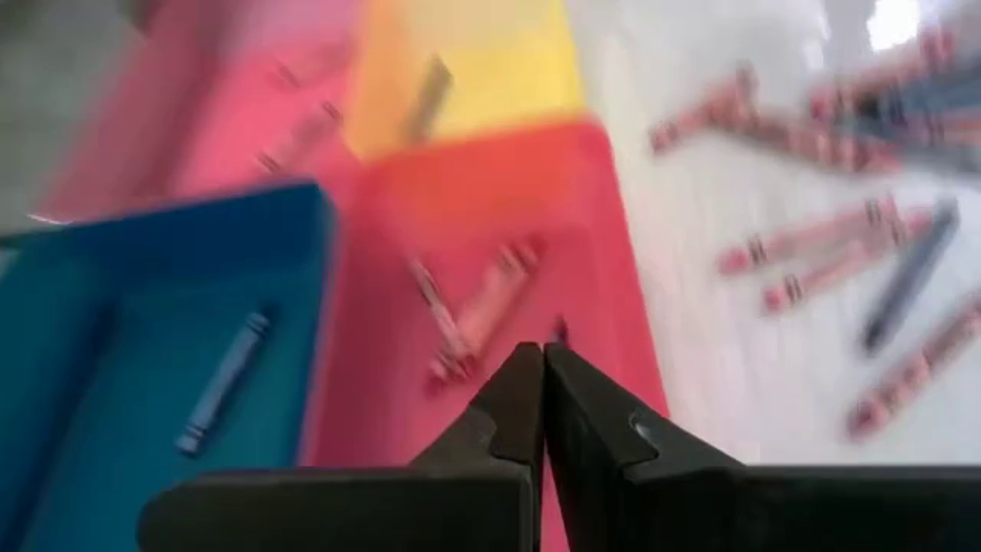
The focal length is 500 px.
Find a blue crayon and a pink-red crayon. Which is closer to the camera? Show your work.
Blue crayon: at (250, 338), depth ≈ 28.0 cm
Pink-red crayon: at (761, 252), depth ≈ 25.2 cm
Compare the depths: 25.2 < 28.0
Answer: pink-red crayon
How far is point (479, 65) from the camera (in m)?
0.381
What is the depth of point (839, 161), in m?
0.268
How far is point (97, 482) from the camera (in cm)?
25.6
